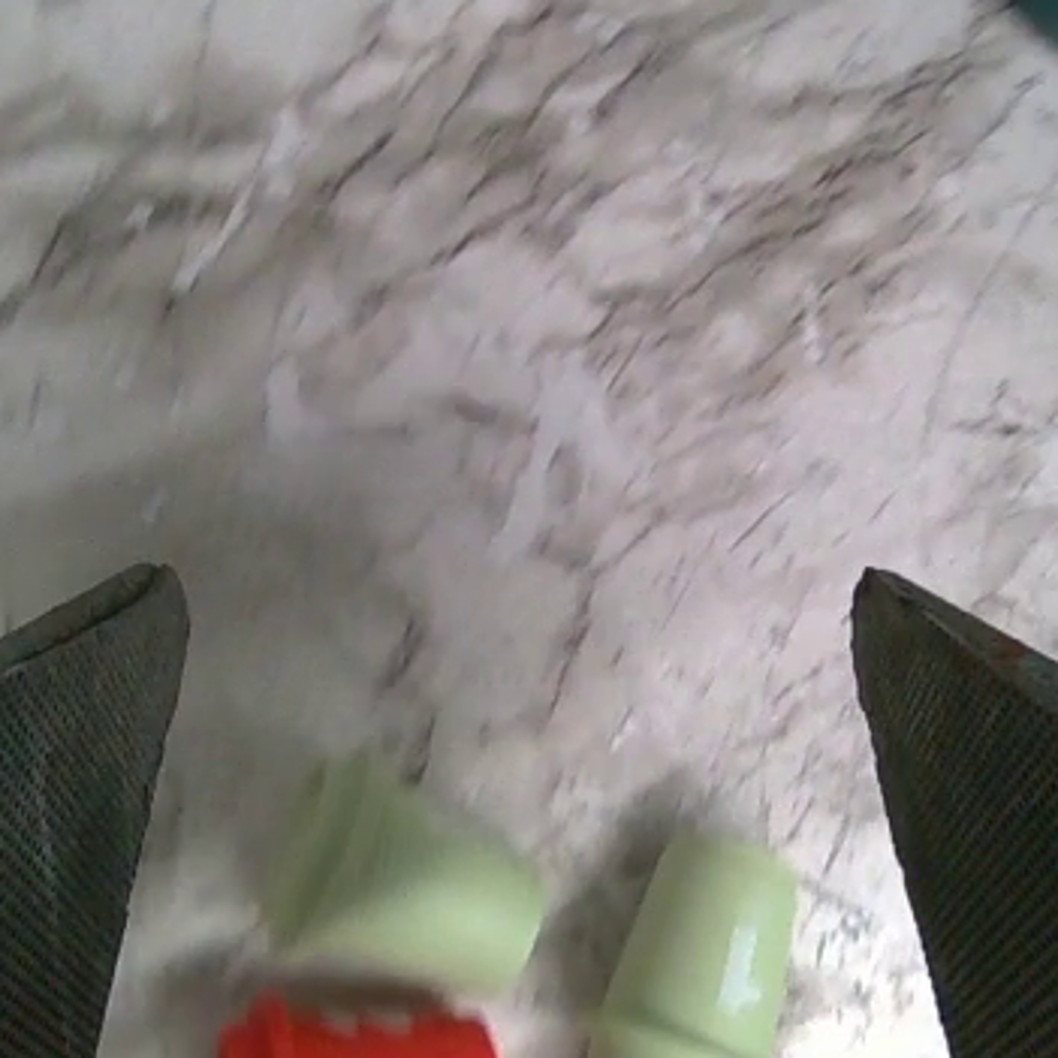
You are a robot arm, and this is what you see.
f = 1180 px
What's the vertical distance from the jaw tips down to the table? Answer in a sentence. The drop is 8 centimeters.
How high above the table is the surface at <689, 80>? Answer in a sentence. It's 0 centimeters up.
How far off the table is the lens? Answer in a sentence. The camera is at 23 centimeters.
